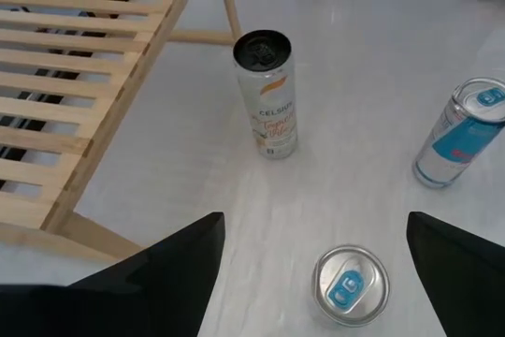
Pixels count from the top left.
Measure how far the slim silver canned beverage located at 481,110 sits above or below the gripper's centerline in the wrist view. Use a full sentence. From the hand camera's perspective, the slim silver canned beverage located at 481,110 is offset from the gripper centerline by 1.6 cm up.
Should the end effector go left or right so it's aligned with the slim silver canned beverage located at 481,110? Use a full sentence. The side of the gripper that the slim silver canned beverage located at 481,110 is on is the right.
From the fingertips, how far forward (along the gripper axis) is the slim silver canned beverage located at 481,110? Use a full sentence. Ignoring sideways offset, the slim silver canned beverage located at 481,110 is ahead of the fingertips along the tool axis by 16.4 cm.
